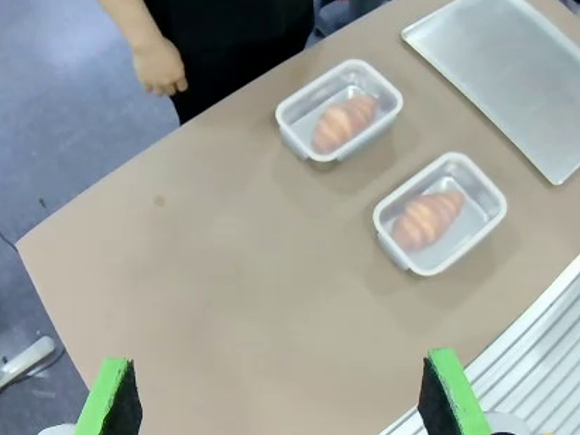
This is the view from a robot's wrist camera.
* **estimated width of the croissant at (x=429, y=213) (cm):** 7.0
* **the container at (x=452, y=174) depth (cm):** 78.7
